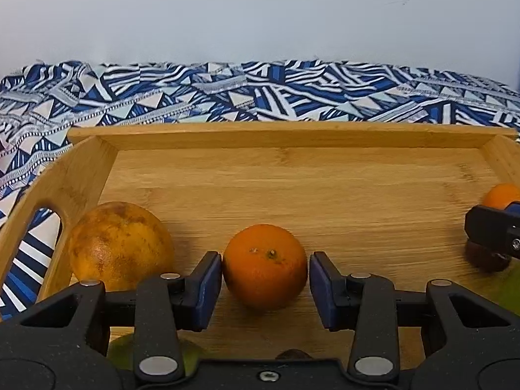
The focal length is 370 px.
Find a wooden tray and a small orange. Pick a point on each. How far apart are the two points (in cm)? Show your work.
Wooden tray: at (378, 196), depth ≈ 23.6 cm
Small orange: at (265, 269), depth ≈ 13.7 cm
Offset across the image ≈ 7.7 cm
Depth offset = 23.6 − 13.7 = 9.9 cm
Straight-line distance = √(offset across the image² + depth offset²) = √(7.7² + 9.9²) = 12.5 cm
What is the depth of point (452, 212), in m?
0.225
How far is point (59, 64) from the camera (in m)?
0.460
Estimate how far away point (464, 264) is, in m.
0.192
